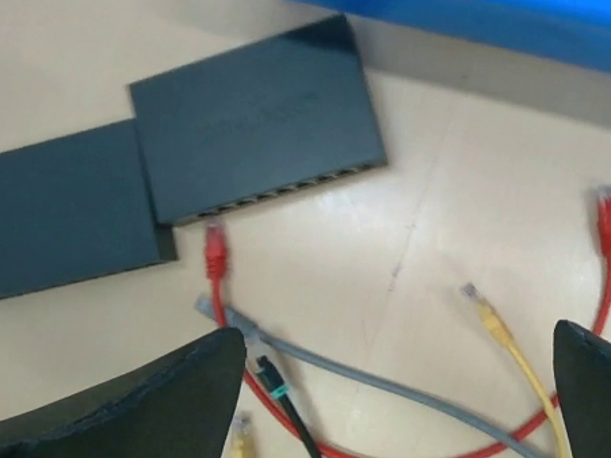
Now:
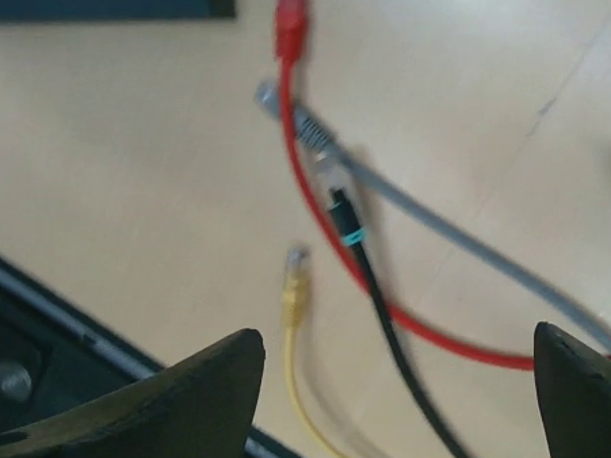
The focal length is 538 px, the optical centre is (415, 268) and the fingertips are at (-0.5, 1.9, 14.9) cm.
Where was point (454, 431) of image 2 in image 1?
out of view
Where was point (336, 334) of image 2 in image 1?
out of view
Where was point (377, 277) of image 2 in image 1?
[305, 422]
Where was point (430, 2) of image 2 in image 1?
[305, 223]
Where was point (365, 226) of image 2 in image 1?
[288, 383]
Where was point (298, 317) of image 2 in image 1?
out of view
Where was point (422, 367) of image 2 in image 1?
out of view
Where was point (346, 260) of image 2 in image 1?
[278, 414]
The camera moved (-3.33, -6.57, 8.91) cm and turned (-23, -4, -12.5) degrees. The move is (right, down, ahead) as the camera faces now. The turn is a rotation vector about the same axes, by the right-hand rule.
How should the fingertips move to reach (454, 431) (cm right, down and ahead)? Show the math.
Match in image 1: out of view, so can't triangulate
Depth by eye ≈ 32.0 cm
Right of the camera = (x − centre x) × depth ÷ focal length = (454 − 415) × 32.0 ÷ 538 = 2.3 cm
Down from the camera = (y − centre y) × depth ÷ focal length = (431 − 268) × 32.0 ÷ 538 = 9.7 cm
Offset = (right, down, depth) − fingertips = (2.3, 9.7, 32.0) − (-0.5, 1.9, 14.9) = (2.8, 7.8, 17.1) cm
Between the fingers? no
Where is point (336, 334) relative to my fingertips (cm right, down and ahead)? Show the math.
Match in image 1: out of view, so can't triangulate
Depth by eye ≈ 31.5 cm
Right of the camera = (x − centre x) × depth ÷ focal length = (336 − 415) × 31.5 ÷ 538 = -4.6 cm
Down from the camera = (y − centre y) × depth ÷ focal length = (334 − 268) × 31.5 ÷ 538 = 3.9 cm
Offset = (right, down, depth) − fingertips = (-4.6, 3.9, 31.5) − (-0.5, 1.9, 14.9) = (-4.1, 2.0, 16.6) cm
Between the fingers? no
